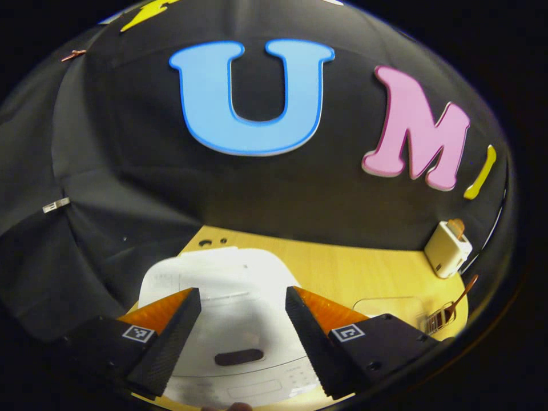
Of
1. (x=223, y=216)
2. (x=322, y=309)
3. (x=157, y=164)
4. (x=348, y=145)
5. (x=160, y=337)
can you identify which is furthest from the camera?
(x=223, y=216)

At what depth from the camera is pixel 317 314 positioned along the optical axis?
98 millimetres

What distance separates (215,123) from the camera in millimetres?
334

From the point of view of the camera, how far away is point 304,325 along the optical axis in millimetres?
95

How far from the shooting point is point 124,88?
0.840 ft

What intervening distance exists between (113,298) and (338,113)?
0.944 meters

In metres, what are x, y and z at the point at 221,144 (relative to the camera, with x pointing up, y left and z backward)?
(0.151, 0.110, -0.363)

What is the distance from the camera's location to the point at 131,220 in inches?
19.98

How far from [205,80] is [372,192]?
0.477 meters

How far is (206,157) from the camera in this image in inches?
15.49

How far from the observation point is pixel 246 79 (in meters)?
0.275

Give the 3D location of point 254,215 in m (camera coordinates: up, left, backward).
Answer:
(-0.032, 0.053, -0.503)

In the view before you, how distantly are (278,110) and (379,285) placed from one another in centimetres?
60.4

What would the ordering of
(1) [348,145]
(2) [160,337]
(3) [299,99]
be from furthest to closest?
1. (1) [348,145]
2. (3) [299,99]
3. (2) [160,337]

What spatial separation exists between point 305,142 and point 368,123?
0.150 m

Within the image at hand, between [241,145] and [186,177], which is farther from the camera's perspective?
[186,177]

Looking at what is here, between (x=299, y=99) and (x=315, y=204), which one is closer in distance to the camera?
(x=299, y=99)

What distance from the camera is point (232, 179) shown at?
1.420 ft

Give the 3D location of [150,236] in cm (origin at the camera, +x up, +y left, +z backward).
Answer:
(-13.2, 46.0, -56.3)

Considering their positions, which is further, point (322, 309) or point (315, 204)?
point (315, 204)

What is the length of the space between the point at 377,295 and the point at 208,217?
1.970 feet

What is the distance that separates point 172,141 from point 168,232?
0.387 m

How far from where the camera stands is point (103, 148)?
35.8cm
